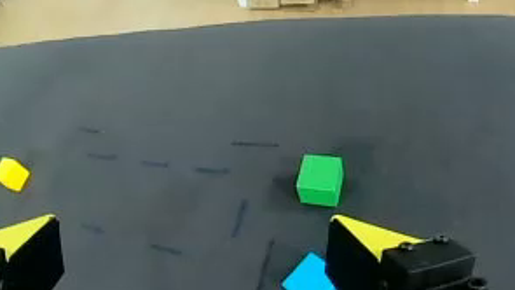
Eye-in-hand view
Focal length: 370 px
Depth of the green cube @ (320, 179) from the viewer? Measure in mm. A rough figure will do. 261 mm
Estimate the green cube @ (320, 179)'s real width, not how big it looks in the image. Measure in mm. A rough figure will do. 36 mm
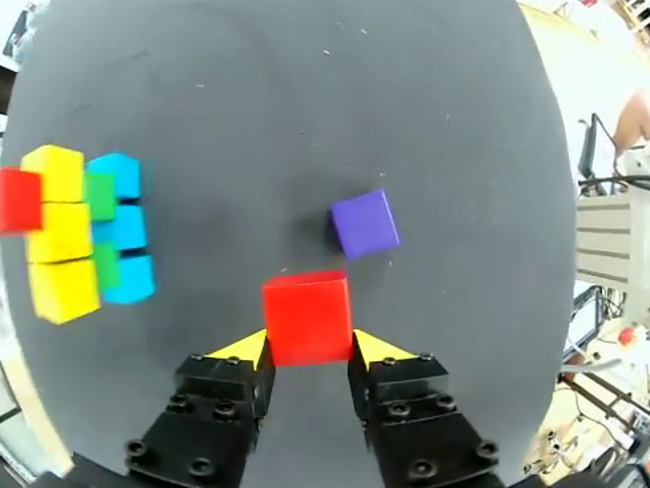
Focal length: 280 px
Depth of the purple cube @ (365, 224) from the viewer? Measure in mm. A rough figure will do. 140 mm
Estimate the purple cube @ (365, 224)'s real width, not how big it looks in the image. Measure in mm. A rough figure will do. 31 mm
